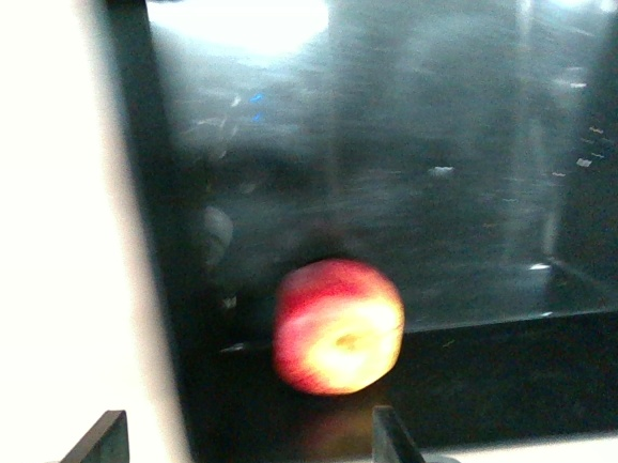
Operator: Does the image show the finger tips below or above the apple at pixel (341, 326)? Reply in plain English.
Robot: In the image, the finger tips are below the apple at pixel (341, 326).
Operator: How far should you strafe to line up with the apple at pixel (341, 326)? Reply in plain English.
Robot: Seen from the wrist camera, the apple at pixel (341, 326) is offset from the fingertips by 43 millimetres to the right.
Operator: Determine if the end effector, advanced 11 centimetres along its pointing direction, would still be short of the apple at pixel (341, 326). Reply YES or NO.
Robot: NO.
